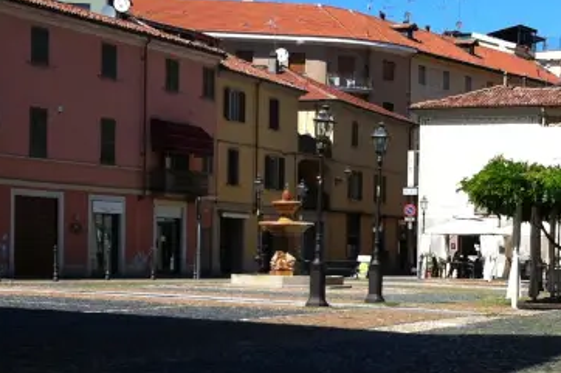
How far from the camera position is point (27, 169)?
1755 inches

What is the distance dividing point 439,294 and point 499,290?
21.4ft

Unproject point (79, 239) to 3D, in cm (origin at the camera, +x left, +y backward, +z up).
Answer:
(750, -4644, -200)

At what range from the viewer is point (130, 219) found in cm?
4903

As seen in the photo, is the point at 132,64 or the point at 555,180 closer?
the point at 555,180

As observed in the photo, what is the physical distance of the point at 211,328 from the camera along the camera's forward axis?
17198 millimetres

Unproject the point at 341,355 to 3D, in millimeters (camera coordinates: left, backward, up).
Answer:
(-697, -13860, -1927)

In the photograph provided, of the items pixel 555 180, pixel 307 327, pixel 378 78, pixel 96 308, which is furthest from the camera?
pixel 378 78

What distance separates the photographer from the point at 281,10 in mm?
77937

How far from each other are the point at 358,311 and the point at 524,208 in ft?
21.9

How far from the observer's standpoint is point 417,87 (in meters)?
77.1

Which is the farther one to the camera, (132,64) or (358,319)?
(132,64)

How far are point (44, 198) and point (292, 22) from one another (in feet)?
109

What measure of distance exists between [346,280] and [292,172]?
1362 cm

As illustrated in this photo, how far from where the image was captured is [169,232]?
2029 inches

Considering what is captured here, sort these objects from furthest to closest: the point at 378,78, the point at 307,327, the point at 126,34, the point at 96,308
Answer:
the point at 378,78 → the point at 126,34 → the point at 96,308 → the point at 307,327

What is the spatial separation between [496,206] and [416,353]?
13.5 meters

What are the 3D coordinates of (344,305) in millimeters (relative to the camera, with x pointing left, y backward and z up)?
(-1326, -25117, -2461)

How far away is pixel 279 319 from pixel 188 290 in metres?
13.2

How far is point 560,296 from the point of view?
28855 mm

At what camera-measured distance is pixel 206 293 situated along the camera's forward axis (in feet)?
100.0

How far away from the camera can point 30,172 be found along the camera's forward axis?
1759 inches

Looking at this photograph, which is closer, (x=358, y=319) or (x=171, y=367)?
(x=171, y=367)
